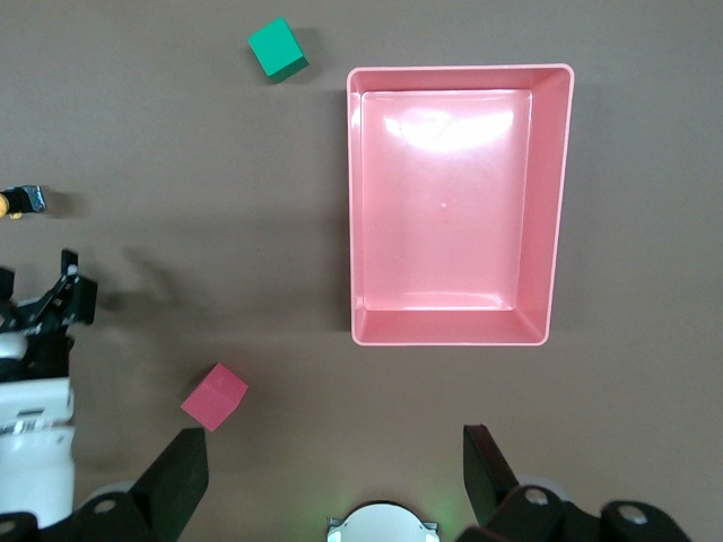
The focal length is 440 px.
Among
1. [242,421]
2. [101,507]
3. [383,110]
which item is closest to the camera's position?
[101,507]

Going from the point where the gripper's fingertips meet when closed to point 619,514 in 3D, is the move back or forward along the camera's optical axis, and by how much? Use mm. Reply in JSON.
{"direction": "back", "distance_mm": 68}

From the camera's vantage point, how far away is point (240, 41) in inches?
21.73

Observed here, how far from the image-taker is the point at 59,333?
1.613ft

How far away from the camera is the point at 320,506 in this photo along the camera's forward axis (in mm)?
736

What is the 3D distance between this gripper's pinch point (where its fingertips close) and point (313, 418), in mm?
559

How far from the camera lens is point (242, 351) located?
26.24 inches

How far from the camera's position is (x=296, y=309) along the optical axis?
645 millimetres

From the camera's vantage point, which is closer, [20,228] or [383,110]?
[383,110]

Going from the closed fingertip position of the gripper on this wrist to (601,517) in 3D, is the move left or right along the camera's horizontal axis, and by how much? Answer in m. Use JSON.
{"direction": "right", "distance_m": 0.066}

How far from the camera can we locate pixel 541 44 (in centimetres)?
53.8

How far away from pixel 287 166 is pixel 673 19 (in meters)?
0.51

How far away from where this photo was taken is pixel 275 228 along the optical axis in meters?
0.61

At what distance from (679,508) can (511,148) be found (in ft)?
2.13

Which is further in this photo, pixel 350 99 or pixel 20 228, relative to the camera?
pixel 20 228

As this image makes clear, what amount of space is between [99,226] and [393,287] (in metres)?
0.43

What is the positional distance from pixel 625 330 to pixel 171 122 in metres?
0.70

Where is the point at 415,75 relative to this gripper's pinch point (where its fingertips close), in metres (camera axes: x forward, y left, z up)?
(0.321, -0.068, 0.280)

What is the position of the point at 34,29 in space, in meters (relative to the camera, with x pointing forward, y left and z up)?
(0.558, 0.424, 0.313)

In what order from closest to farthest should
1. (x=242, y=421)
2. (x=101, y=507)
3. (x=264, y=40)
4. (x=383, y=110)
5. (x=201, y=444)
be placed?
1. (x=101, y=507)
2. (x=201, y=444)
3. (x=264, y=40)
4. (x=383, y=110)
5. (x=242, y=421)

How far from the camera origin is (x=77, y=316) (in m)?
0.50

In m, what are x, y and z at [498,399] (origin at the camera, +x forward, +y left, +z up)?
(0.668, -0.207, -0.194)

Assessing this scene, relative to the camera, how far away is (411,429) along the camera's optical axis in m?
0.69

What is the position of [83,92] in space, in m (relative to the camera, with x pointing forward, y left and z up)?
(0.576, 0.374, 0.241)

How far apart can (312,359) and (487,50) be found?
1.599 ft
